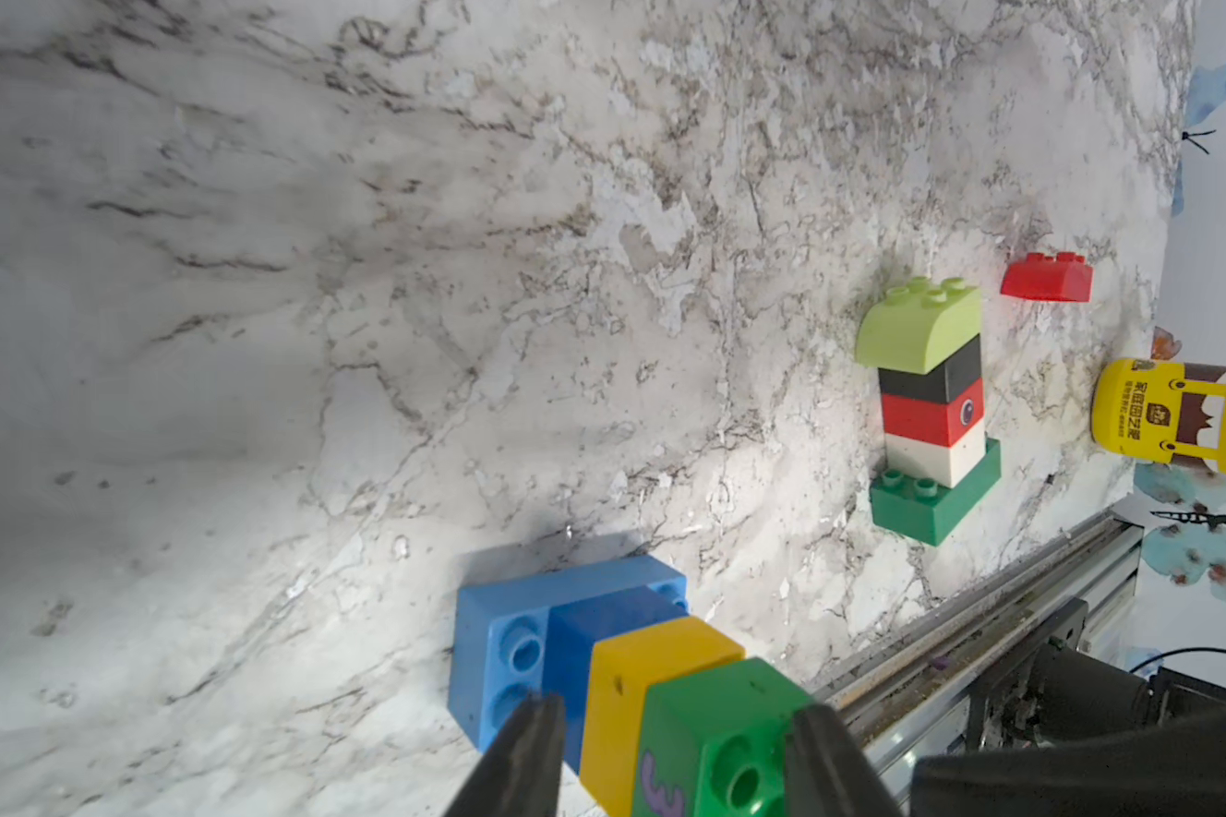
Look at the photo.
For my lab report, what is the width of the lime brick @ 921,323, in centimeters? I'd say 5.0 centimeters.
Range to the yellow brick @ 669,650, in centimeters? Somewhere near 13.9 centimeters.
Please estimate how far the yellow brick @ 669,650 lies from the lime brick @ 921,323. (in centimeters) approx 16.7 centimeters
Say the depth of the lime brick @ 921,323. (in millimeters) About 247 millimeters from the camera.
